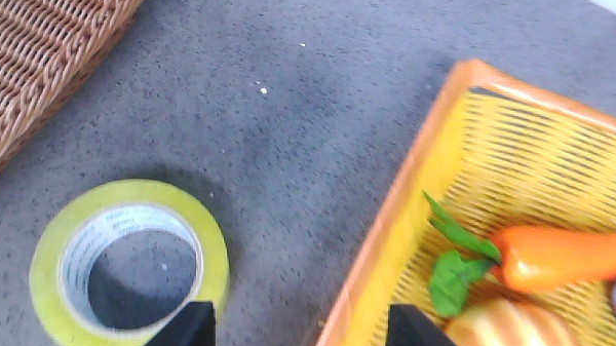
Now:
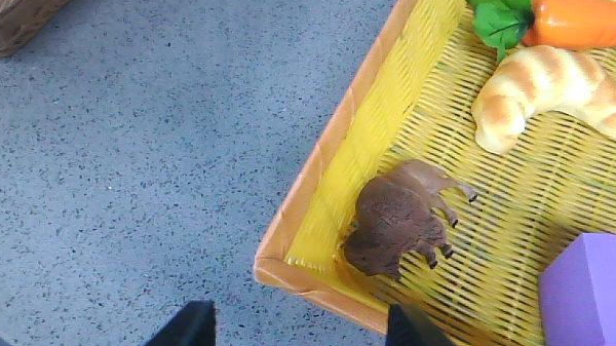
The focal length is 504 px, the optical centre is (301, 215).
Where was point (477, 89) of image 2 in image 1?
hidden
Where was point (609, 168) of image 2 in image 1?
out of view
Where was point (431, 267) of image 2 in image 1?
out of view
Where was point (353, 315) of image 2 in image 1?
out of view
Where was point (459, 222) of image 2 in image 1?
out of view
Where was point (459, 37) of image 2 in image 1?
[419, 262]
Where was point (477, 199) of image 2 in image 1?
out of view
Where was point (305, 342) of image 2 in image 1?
out of view
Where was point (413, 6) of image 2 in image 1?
[359, 300]
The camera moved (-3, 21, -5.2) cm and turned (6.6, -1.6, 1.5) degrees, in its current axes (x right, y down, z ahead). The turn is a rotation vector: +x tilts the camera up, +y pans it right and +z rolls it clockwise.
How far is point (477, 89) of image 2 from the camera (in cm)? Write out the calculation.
Match in image 1: hidden, so can't triangulate
Depth ≈ 37.8 cm
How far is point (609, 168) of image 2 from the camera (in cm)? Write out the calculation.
Match in image 1: out of view, so can't triangulate
Depth ≈ 35.2 cm
